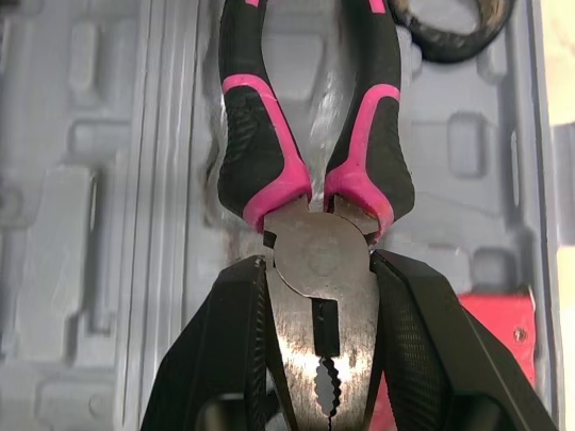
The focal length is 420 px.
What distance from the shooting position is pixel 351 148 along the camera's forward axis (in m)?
0.107

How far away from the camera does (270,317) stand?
0.083 meters

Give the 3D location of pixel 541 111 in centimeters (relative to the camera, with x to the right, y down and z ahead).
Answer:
(8.6, -3.5, 14.4)

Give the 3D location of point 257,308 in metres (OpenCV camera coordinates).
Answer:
(-0.005, 0.016, 0.070)

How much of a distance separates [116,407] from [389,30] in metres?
0.147

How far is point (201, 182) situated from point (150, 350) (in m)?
0.059

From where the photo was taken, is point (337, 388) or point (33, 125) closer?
point (337, 388)

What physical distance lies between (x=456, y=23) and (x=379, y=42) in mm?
46

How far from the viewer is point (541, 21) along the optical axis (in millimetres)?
153

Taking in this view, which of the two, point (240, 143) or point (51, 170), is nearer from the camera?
point (240, 143)

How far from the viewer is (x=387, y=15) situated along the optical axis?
132mm

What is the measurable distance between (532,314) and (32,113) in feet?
0.602

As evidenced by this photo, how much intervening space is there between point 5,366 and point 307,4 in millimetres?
166

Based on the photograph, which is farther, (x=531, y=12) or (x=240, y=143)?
(x=531, y=12)

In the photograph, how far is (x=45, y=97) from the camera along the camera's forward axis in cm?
15.7

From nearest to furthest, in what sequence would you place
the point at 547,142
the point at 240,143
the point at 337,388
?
the point at 337,388
the point at 240,143
the point at 547,142

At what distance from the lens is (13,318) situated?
137 mm

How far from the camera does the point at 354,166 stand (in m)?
0.103

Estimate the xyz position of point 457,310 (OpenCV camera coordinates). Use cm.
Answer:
(2.7, 1.5, 6.8)

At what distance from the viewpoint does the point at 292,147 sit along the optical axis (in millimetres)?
109

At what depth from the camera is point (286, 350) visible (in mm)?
80

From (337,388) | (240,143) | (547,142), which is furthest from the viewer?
(547,142)

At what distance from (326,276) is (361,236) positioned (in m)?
0.013
